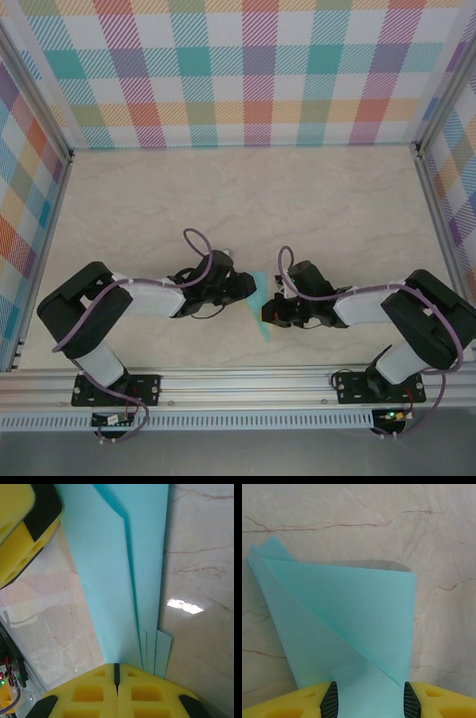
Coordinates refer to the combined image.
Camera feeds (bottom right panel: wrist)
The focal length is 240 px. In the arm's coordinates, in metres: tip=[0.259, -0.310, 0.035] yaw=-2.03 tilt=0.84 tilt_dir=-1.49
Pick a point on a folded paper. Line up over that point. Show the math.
Folded paper: at (348, 609)
Where the gripper would land: (345, 683)
Offset right in the picture ≈ 0.002 m
Offset up in the picture ≈ 0.032 m
Picture right, in the arm's axes = (cos(yaw), sin(yaw)) = (cos(-2.03), sin(-2.03)) = (-0.443, -0.896)
Picture up, in the arm's axes = (-sin(yaw), cos(yaw)) = (0.896, -0.443)
Move = offset right · picture right + offset up · picture up = 0.002 · (-0.443, -0.896) + 0.032 · (0.896, -0.443) = (0.028, -0.016) m
Goal = tip + move = (0.259, -0.310) + (0.028, -0.016) = (0.287, -0.326) m
Length of the move = √(0.028² + (-0.016)²) = 0.032 m
Lined up to begin with (within 0.02 m)? 0.032 ≥ 0.02, so no
